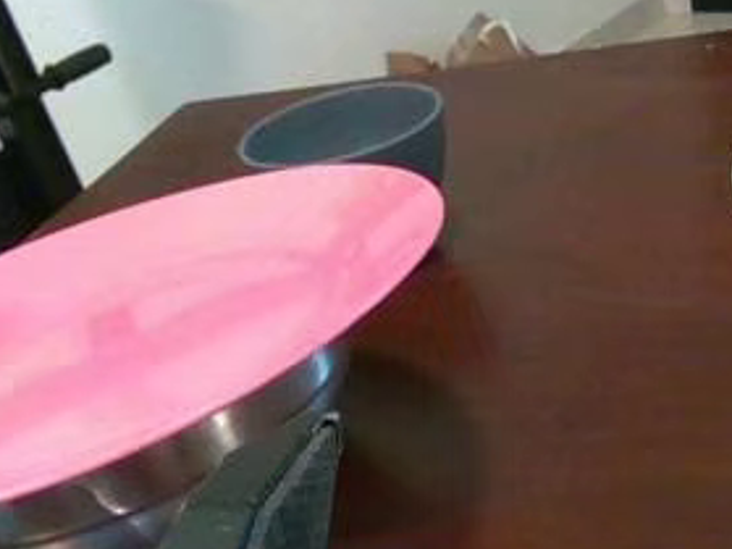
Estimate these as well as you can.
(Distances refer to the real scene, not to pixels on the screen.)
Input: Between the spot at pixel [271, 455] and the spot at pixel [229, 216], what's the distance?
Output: about 31.3 centimeters
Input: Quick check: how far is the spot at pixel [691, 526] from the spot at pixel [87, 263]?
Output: about 24.3 centimeters
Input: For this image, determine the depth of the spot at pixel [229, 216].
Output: about 40.4 centimeters
